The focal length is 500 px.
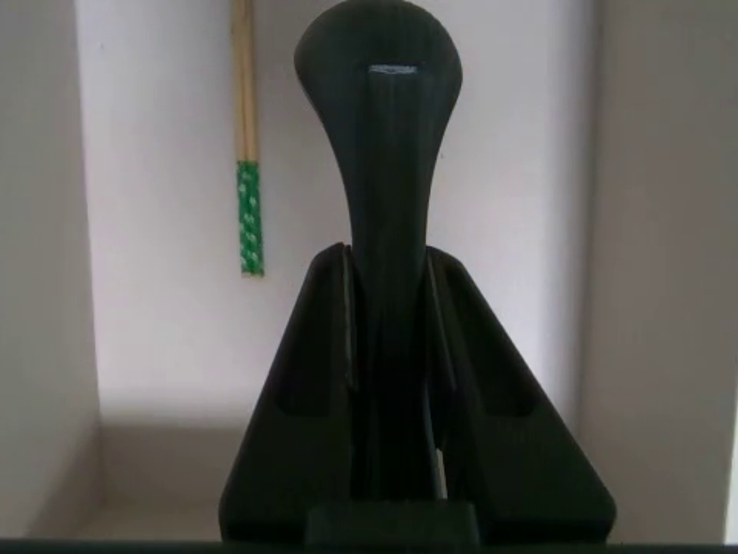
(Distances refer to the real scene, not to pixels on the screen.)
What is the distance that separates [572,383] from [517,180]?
13.3cm

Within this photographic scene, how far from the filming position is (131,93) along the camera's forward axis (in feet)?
1.002

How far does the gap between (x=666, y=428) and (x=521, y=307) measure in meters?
0.108

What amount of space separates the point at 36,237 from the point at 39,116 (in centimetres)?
6.8

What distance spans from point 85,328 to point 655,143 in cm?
34.5

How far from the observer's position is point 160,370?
333 millimetres

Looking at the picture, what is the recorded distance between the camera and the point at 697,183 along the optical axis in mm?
211

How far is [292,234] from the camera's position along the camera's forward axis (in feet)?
1.039

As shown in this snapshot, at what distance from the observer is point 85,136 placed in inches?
12.14

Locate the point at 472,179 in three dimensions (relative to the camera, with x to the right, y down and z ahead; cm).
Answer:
(6.3, -6.0, 31.2)

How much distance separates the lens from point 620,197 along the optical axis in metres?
0.278

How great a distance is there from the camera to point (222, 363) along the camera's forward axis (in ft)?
1.079

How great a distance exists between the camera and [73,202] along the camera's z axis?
0.300 meters

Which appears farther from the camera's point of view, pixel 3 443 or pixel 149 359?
pixel 149 359

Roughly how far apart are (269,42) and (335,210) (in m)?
0.108

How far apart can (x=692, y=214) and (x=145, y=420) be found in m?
0.340

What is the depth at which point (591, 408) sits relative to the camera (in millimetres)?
306

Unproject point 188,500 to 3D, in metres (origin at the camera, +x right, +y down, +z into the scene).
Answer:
(-0.128, 0.158, 0.348)

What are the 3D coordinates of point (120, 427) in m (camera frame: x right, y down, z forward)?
(-0.173, 0.105, 0.342)

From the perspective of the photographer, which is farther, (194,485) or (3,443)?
(194,485)
